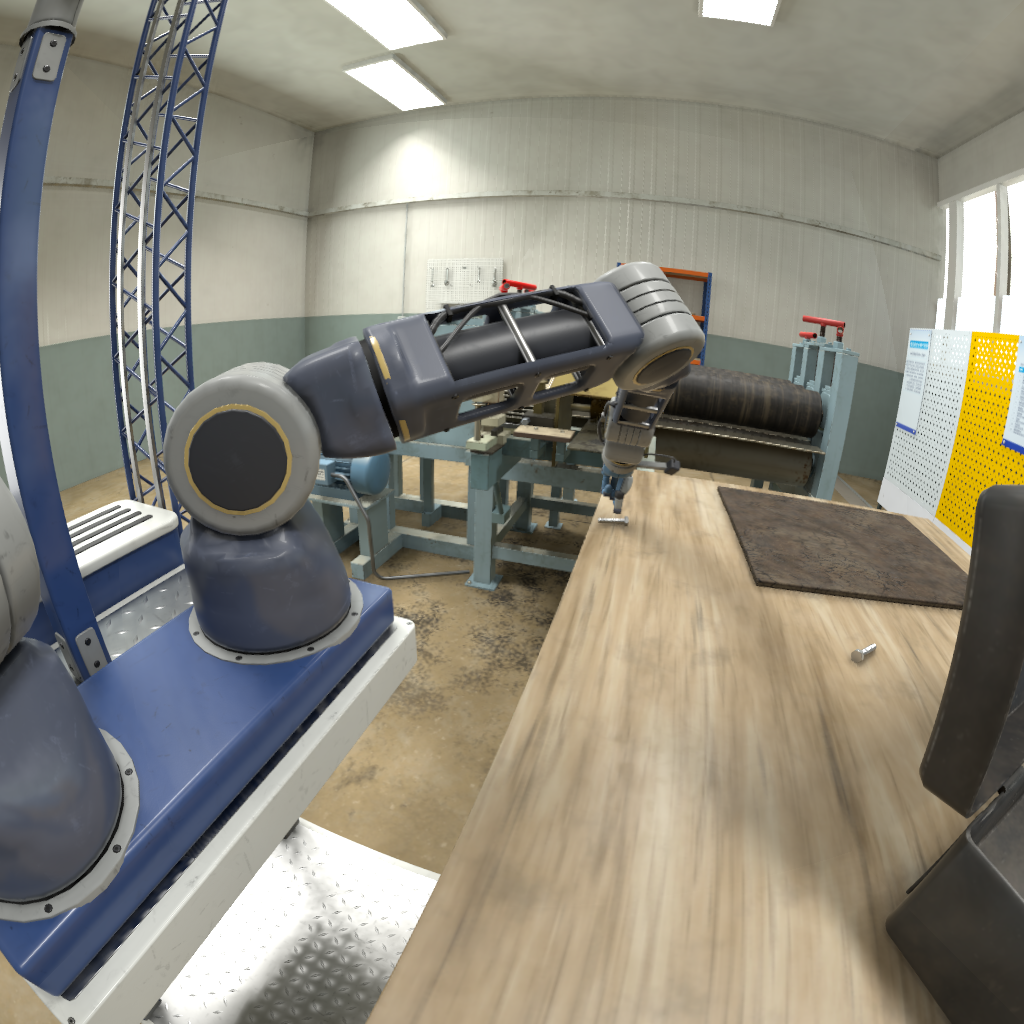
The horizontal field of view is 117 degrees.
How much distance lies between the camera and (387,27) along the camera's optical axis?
2.593 meters

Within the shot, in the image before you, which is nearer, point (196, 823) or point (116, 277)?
point (196, 823)

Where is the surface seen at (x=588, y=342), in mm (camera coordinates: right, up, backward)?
(64, 142, -401)

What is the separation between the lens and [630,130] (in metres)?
4.063

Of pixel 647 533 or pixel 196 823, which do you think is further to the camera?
pixel 647 533

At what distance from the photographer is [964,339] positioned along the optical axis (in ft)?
6.811

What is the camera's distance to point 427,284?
206.10 inches

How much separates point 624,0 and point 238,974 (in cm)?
498.1

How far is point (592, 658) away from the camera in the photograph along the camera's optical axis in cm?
55.8

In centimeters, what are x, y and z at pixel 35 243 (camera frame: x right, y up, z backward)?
(-34.3, 19.3, -20.6)

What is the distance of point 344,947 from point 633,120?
611.0 cm

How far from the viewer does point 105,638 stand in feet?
1.237

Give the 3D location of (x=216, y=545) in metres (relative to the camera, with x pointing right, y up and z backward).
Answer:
(-0.212, -0.024, -0.317)

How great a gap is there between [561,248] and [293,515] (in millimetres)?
5242

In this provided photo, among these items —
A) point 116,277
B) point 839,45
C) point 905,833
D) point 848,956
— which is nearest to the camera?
point 848,956

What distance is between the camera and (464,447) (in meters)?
2.292

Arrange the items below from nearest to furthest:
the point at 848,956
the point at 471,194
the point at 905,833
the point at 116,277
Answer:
the point at 848,956
the point at 905,833
the point at 116,277
the point at 471,194

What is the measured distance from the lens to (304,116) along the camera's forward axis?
432.0 cm

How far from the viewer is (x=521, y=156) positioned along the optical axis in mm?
4467

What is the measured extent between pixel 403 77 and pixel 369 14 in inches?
49.66

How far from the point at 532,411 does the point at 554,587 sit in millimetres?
949

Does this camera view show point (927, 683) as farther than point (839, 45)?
No

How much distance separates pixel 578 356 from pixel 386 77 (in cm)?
533.3
